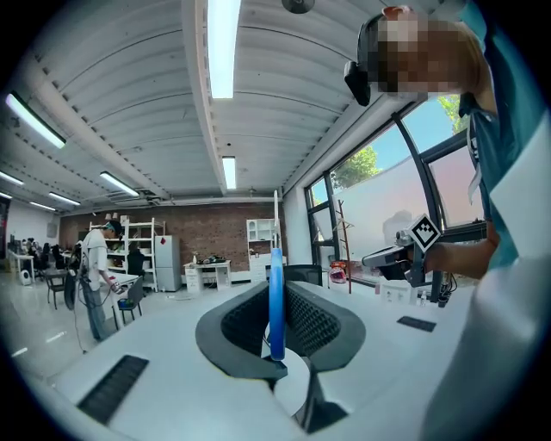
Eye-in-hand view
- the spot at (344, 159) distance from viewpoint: 2.46 metres
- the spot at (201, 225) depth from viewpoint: 4.34 metres
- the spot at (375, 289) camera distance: 1.57 metres
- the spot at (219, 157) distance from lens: 2.63 metres
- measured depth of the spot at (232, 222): 4.67 metres
